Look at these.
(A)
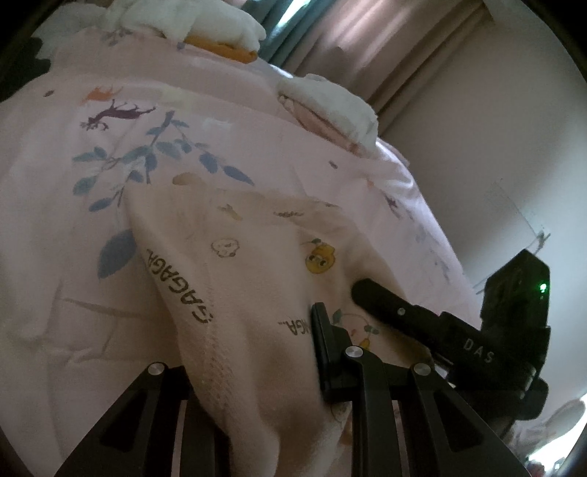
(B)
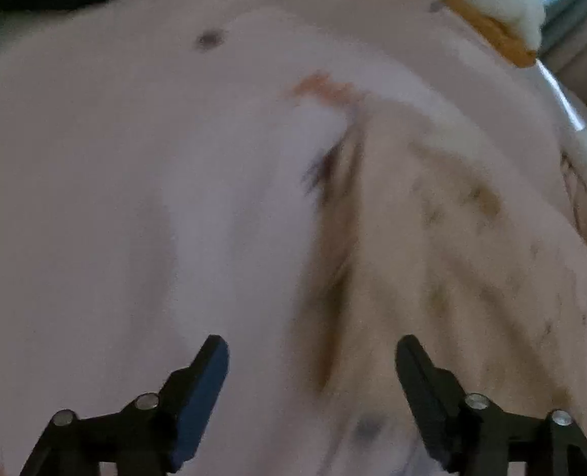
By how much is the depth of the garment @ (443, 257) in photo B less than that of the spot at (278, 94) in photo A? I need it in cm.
24.3
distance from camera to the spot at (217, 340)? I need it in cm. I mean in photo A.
7.3
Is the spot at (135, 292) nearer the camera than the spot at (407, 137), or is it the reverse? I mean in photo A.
spot at (135, 292)
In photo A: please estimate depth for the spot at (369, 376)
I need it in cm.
6.7
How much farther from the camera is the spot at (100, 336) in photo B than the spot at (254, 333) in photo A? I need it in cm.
3.9
